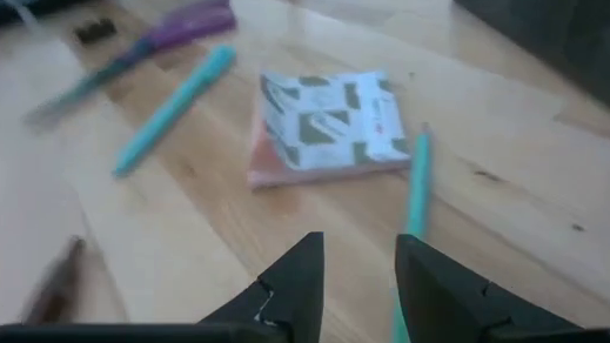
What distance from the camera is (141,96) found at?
273 mm

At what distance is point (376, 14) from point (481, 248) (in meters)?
0.23

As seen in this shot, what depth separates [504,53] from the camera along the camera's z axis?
0.23 m

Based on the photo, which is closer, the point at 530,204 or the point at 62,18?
the point at 530,204

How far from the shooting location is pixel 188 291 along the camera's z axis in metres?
0.15

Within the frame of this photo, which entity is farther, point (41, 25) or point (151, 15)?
point (41, 25)

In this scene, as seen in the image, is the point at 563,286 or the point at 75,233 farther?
the point at 75,233

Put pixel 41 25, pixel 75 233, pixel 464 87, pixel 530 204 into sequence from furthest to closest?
pixel 41 25 → pixel 464 87 → pixel 75 233 → pixel 530 204

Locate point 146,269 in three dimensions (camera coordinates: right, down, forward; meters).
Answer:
(-0.066, 0.041, 0.160)

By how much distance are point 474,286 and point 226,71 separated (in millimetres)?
245

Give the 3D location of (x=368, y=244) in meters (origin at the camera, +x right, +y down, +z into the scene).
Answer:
(0.025, 0.029, 0.148)

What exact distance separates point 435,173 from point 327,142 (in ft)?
0.17

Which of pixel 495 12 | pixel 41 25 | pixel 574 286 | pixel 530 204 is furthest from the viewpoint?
pixel 41 25

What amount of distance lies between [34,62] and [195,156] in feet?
0.84

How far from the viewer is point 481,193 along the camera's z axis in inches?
6.10

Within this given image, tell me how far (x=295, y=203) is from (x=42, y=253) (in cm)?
11.9

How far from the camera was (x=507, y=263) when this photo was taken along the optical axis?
0.13m

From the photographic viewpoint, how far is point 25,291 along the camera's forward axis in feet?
0.54

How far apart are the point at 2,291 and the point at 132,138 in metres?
0.10

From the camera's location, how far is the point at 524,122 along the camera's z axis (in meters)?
0.18

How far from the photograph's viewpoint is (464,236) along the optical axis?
0.14m

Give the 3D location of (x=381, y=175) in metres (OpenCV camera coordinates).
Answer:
(0.035, 0.002, 0.174)

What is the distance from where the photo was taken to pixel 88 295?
156 mm
